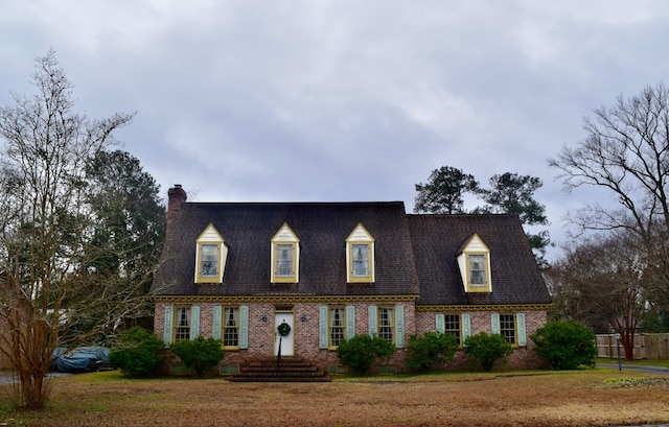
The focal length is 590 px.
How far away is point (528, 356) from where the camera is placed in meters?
25.8

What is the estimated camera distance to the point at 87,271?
2130cm

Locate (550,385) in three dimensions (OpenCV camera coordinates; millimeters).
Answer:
(6584, 5261, 18141)

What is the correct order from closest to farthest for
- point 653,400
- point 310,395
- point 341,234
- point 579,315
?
point 653,400 → point 310,395 → point 341,234 → point 579,315

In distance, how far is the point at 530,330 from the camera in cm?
2605

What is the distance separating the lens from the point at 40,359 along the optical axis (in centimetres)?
1342

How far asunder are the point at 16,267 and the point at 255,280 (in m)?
13.4

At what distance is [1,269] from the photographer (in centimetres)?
1414

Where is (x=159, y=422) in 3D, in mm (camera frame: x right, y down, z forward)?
(-3431, 4097, 11656)

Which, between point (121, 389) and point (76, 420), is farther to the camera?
point (121, 389)

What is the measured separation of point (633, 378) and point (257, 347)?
14.2 m

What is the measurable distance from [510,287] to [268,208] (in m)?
12.1

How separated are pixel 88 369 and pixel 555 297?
34.2 meters

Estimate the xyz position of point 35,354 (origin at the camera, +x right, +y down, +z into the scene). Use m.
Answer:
(-6.66, 3.14, 13.23)

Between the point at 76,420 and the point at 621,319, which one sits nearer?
the point at 76,420

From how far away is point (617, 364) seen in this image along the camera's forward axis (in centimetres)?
3038

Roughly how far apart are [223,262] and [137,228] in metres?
15.2

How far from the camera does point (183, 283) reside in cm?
2577

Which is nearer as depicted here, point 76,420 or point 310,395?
point 76,420

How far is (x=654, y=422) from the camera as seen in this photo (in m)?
11.1

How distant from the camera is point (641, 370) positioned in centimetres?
2617

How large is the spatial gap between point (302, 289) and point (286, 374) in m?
3.93

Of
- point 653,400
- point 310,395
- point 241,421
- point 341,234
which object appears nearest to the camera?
point 241,421
